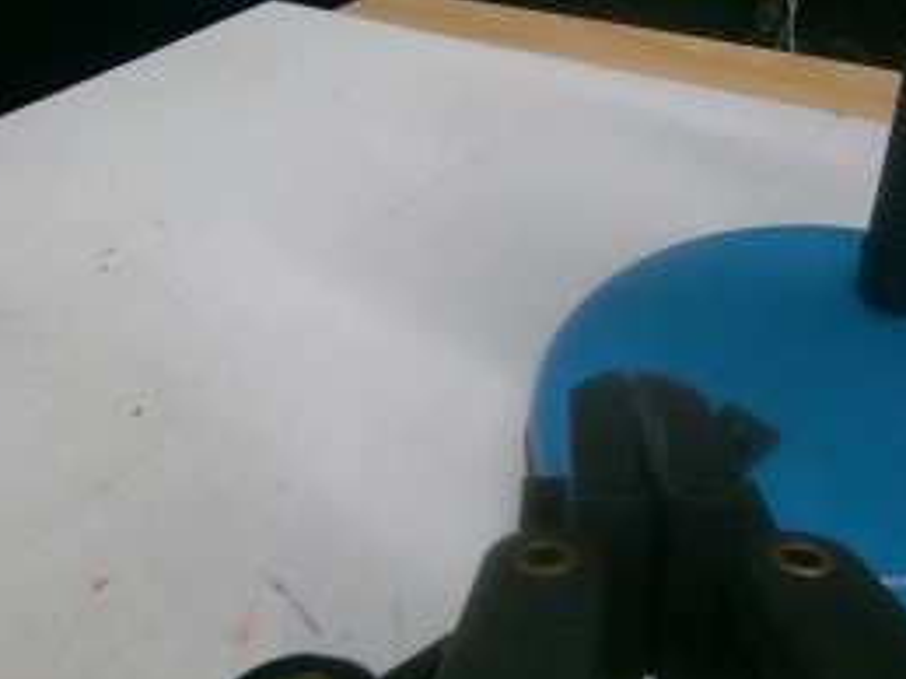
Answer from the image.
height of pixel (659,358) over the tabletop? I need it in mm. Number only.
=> 27
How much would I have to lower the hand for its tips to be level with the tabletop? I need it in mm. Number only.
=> 68
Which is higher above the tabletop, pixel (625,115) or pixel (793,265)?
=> pixel (793,265)
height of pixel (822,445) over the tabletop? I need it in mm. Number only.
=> 26
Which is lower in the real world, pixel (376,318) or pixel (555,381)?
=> pixel (376,318)
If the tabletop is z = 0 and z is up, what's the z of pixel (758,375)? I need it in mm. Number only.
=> 27
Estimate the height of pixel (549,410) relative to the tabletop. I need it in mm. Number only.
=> 23
